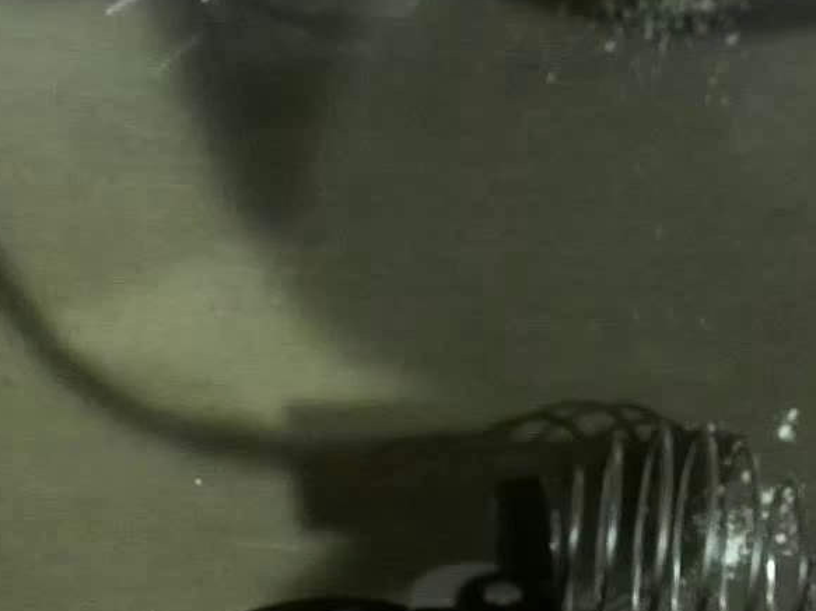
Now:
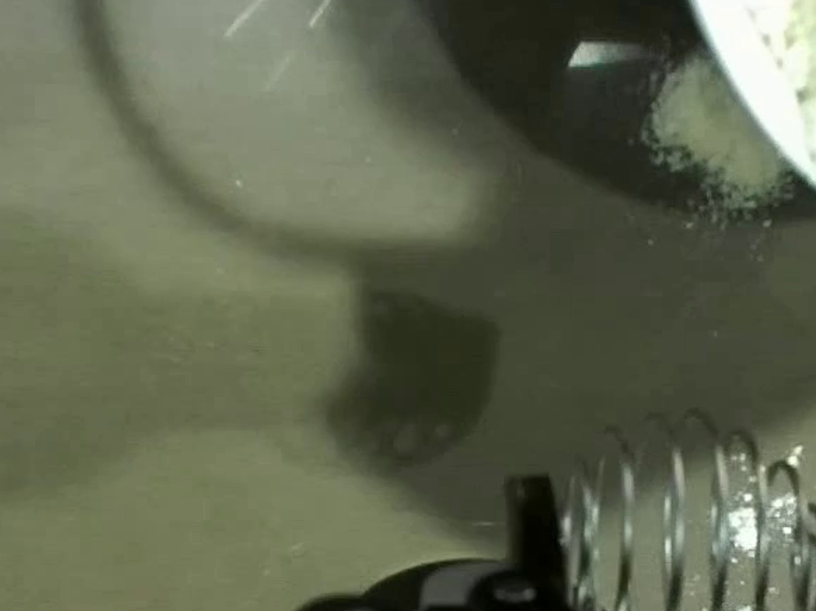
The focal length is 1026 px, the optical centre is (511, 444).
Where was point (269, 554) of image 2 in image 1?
[31, 598]
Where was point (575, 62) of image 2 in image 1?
out of view
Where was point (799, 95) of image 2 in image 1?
out of view
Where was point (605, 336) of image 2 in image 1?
[493, 239]
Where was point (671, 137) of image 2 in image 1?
out of view
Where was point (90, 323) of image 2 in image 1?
out of view
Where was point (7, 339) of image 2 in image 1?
out of view
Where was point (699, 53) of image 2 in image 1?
out of view
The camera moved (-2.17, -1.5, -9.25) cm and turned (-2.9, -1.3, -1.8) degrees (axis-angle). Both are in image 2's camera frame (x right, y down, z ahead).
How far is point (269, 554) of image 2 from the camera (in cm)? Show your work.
In image 1: (31, 598)
Lens distortion: small
Corrected for the turn = (31, 598) rotated by (2.9, 1.3, 1.8) degrees = (58, 529)
Shift in x = 58 - 269 = -211 px
Pixels from centre = 58 - 511 = -453 px
Depth = (focal length × move right - pixels from centre × move ahead) / shift = (1026 × (-2.17) - (-453) × (-9.25)) / (-211) = (-2226.42 - 4190.25) / (-211) = -6416.67 / (-211) = 30.4 cm
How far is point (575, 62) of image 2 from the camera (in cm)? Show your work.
In image 1: out of view, so can't triangulate
Depth ≈ 22.1 cm
